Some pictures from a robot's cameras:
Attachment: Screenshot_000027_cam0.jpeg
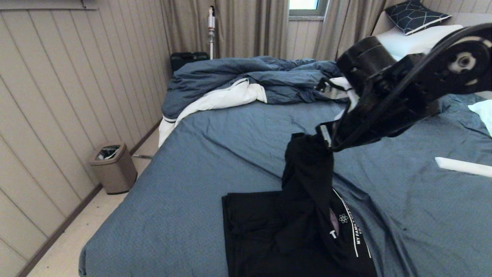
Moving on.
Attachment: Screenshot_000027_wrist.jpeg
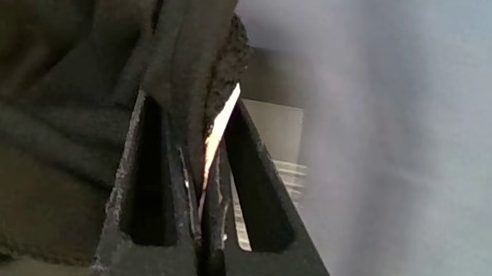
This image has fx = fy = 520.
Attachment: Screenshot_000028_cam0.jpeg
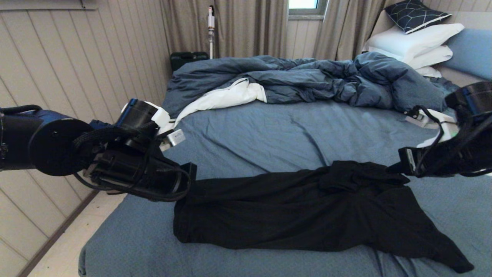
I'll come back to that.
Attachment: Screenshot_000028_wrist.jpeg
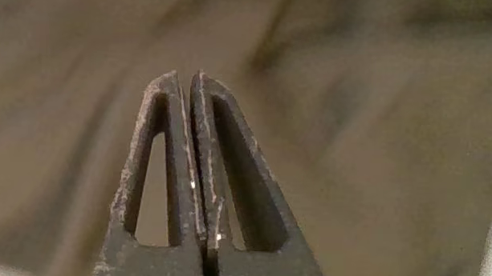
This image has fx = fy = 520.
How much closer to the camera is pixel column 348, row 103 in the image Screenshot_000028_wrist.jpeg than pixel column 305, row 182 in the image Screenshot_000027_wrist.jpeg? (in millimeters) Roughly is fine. 42
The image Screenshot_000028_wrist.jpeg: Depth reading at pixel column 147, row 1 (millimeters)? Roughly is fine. 256
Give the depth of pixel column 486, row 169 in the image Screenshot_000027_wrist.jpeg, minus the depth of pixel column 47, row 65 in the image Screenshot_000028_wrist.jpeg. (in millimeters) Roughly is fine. 82
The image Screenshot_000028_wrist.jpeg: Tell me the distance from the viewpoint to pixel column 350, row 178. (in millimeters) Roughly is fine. 271
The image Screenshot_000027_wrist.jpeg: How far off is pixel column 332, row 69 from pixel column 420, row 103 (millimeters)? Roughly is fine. 55
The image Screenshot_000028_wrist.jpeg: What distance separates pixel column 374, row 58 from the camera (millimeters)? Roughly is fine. 271
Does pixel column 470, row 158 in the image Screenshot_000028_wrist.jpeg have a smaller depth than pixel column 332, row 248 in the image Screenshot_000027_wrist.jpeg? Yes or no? yes
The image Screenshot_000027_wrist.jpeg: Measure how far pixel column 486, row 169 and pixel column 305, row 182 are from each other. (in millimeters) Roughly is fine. 108
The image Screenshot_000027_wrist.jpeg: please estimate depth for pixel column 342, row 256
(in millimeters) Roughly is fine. 324
